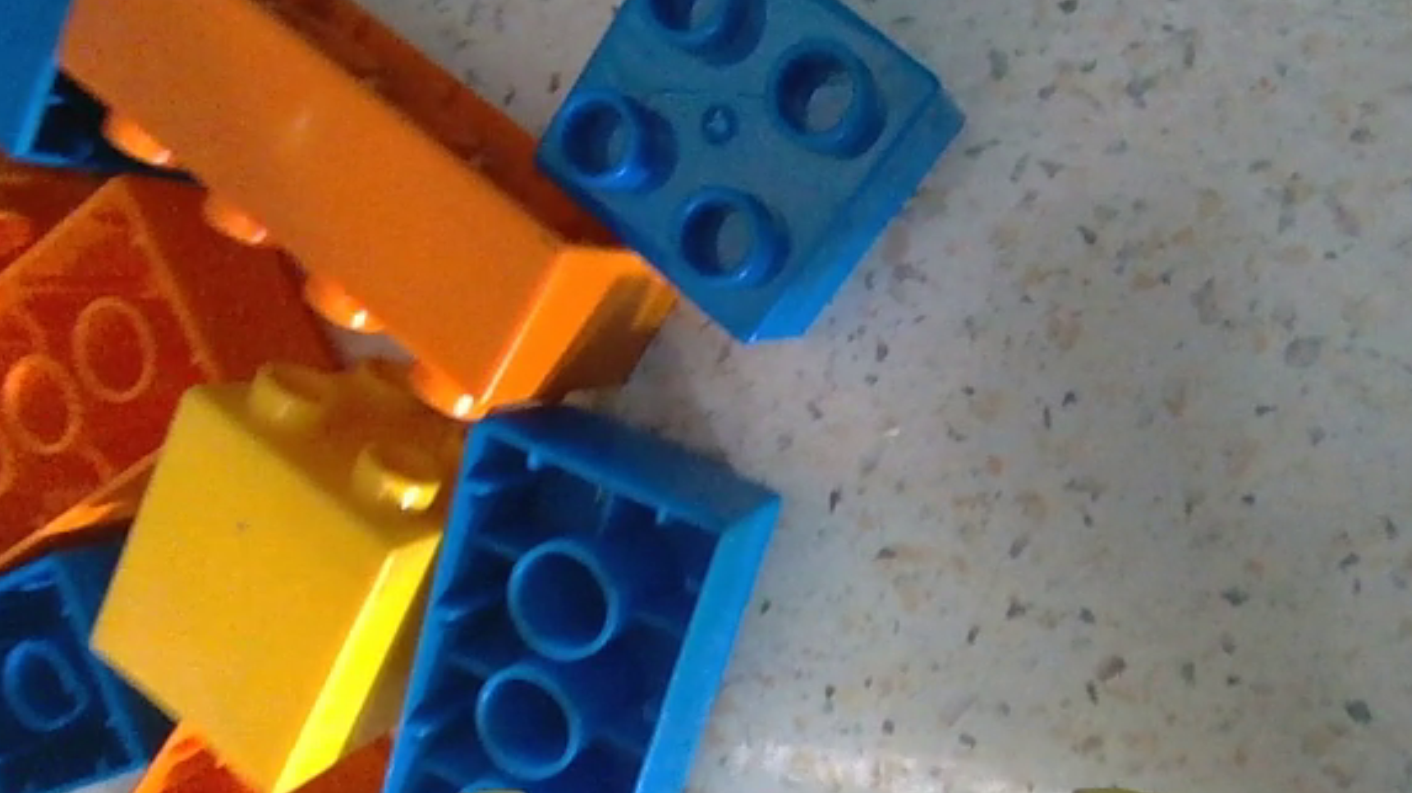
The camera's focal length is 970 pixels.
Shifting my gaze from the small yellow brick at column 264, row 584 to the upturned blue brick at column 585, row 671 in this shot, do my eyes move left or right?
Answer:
Right.
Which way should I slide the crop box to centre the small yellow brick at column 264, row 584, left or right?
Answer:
Left.
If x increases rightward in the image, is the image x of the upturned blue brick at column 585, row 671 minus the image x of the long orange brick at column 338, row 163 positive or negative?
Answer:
Positive.
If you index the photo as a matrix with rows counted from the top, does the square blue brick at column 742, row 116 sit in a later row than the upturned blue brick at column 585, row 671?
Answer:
No.
